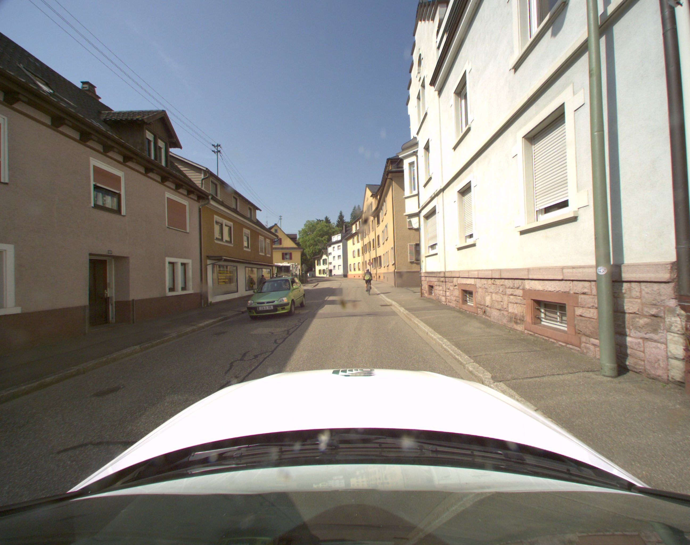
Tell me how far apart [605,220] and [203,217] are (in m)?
14.7

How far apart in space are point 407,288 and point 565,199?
16558 millimetres

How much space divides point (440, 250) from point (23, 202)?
38.4ft

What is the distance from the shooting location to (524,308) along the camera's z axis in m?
5.19

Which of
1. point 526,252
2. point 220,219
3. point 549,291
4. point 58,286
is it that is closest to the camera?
point 549,291

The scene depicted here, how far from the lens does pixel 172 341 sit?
23.1 ft

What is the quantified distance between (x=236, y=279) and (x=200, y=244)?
450 centimetres

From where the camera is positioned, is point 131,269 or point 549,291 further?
point 131,269

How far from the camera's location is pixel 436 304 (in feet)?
33.3

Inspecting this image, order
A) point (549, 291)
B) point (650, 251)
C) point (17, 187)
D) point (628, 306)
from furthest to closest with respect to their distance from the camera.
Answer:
1. point (17, 187)
2. point (549, 291)
3. point (628, 306)
4. point (650, 251)

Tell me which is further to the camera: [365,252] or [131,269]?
[365,252]

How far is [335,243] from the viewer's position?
7614cm

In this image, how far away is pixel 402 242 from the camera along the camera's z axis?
72.7 feet

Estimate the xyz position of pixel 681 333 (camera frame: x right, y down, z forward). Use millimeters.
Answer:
(3359, 623, 2612)

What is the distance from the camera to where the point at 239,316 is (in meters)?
10.8

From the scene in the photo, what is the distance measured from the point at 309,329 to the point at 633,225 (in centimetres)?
635

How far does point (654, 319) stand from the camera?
9.55ft

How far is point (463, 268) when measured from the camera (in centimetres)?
817

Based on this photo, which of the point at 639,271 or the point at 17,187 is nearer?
the point at 639,271

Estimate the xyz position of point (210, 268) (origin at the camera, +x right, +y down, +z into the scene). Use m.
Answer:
(-7.31, -0.11, 13.55)

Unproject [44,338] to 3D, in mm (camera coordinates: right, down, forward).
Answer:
(-7121, 1541, 6012)

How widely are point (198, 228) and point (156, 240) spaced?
299cm

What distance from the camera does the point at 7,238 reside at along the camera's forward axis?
5429 millimetres
